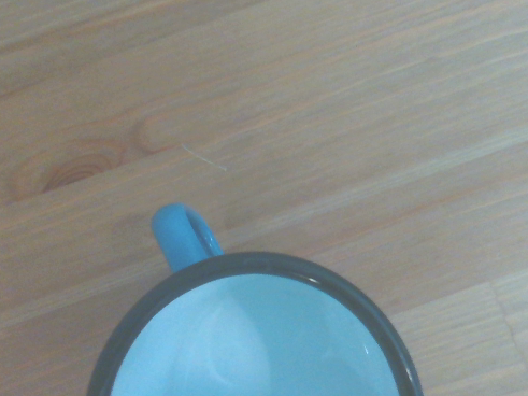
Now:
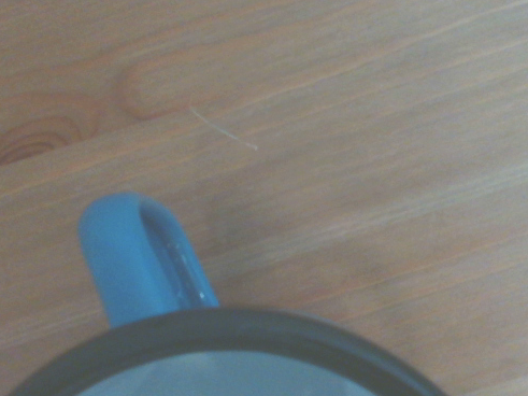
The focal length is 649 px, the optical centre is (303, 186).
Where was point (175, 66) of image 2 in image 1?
[172, 118]
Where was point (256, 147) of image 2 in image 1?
[225, 169]
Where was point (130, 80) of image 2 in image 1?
[142, 128]
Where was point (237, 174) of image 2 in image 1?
[213, 187]
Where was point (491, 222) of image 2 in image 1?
[380, 212]
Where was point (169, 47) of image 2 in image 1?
[167, 107]
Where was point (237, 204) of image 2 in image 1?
[213, 207]
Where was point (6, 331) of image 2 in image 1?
[64, 295]
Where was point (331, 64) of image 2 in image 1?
[273, 113]
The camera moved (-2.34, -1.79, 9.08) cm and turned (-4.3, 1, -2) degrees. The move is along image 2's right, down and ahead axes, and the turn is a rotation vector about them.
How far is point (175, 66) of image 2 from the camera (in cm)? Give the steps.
In image 1: (172, 118)
Lens distortion: small
Without the rotation = (172, 118) rotated by (4.3, -1, 2) degrees = (162, 63)
Disparity in x = 162 - 175 = -13 px
Pixels from centre = 162 - 303 = -141 px
Depth = (focal length · move right - pixels from centre · move ahead) / disparity = (649 · (-2.34) - (-141) · 9.08) / (-13) = (-1518.66 - (-1280.28)) / (-13) = -238.38 / (-13) = 18.3 cm
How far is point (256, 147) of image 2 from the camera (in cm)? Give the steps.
In image 1: (225, 169)
Lens distortion: small
Without the rotation = (225, 169) rotated by (4.3, -1, 2) degrees = (215, 117)
Disparity in x = 215 - 256 = -41 px
Pixels from centre = 215 - 303 = -88 px
Depth = (focal length · move right - pixels from centre · move ahead) / disparity = (649 · (-2.34) - (-88) · 9.08) / (-41) = (-1518.66 - (-799.04)) / (-41) = -719.62 / (-41) = 17.6 cm
